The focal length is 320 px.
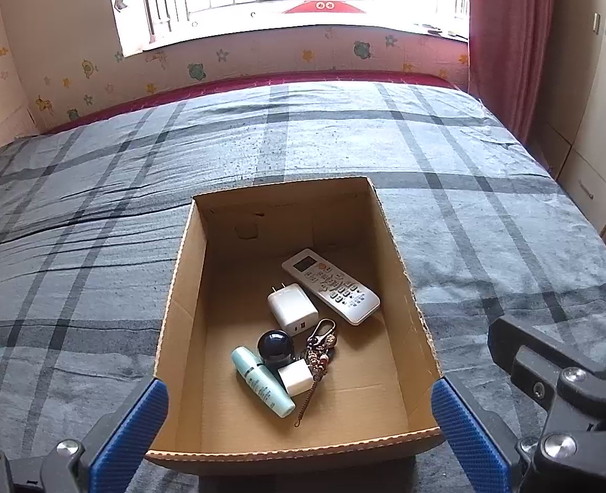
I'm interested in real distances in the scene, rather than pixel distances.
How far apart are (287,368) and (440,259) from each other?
0.27 meters

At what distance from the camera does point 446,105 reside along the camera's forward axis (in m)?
0.82

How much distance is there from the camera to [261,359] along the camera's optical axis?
1.012ft

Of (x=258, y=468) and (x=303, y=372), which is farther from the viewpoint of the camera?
(x=303, y=372)

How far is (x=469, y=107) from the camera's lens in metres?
0.81

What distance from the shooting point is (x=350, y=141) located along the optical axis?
0.67m

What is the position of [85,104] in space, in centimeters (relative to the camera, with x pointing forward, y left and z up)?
(118.8, 105.4, 74.6)

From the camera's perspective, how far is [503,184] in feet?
1.83

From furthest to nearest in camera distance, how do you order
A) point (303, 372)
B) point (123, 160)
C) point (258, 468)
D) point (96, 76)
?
point (96, 76), point (123, 160), point (303, 372), point (258, 468)

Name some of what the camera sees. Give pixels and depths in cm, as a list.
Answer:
- small white cube (294, 378): 28.8 cm
- teal tube (261, 387): 28.5 cm
- keychain (320, 349): 32.4 cm
- white remote (329, 286): 37.3 cm
- white charger (292, 311): 34.3 cm
- dark ball (275, 346): 30.4 cm

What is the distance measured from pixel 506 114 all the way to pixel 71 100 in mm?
2015

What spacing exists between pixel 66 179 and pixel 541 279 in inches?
42.57

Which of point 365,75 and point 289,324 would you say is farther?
point 365,75

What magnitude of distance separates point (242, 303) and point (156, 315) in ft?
0.39

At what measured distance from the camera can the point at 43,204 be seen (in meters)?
0.62

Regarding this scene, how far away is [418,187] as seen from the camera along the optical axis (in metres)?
0.55

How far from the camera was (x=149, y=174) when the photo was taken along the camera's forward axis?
644 millimetres

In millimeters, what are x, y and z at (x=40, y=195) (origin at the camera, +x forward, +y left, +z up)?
(656, 724, 172)
